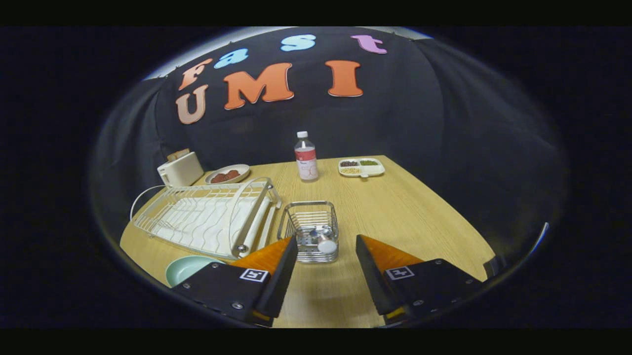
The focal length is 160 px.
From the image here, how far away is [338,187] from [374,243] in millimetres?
335

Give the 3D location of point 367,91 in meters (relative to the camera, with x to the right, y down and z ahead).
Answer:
(0.225, -0.464, 0.539)

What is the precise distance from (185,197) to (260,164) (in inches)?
15.83

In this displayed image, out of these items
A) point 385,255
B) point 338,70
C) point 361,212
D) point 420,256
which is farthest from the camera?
point 338,70

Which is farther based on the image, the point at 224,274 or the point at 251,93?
the point at 251,93

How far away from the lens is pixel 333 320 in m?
0.149

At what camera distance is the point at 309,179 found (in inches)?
19.09

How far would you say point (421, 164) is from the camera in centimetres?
70.5

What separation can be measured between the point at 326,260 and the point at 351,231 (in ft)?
0.292

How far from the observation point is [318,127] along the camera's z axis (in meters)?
0.639

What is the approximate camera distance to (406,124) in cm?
60.6

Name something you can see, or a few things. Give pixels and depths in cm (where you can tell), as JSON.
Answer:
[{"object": "spoon", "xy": [323, 240]}, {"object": "white dish rack", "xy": [205, 219], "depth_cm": 33.3}]

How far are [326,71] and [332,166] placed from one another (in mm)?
427

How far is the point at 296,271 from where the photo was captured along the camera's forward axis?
0.219 m

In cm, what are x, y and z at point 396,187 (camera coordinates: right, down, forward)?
(23.9, -2.8, 42.4)

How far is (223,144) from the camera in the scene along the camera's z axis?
0.653 meters

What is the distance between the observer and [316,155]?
703mm

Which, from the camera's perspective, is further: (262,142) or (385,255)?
(262,142)
